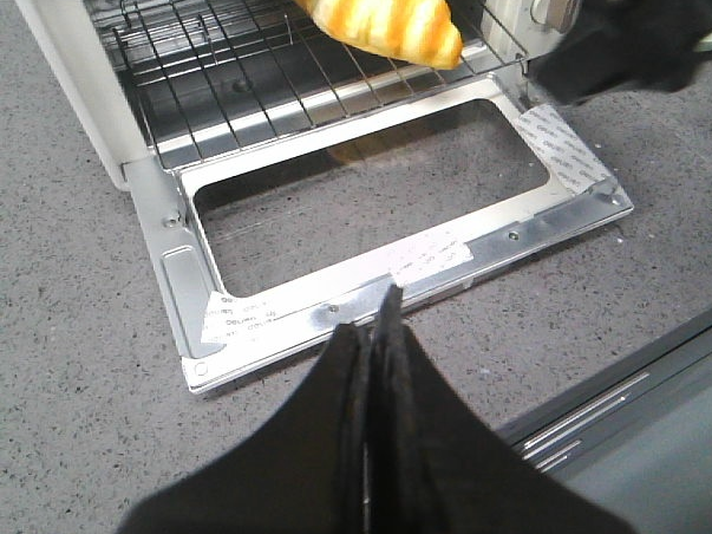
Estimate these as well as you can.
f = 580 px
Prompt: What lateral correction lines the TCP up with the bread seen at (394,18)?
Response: 1.4 centimetres to the right.

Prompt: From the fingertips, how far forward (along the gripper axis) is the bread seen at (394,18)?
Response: Approximately 27.5 centimetres.

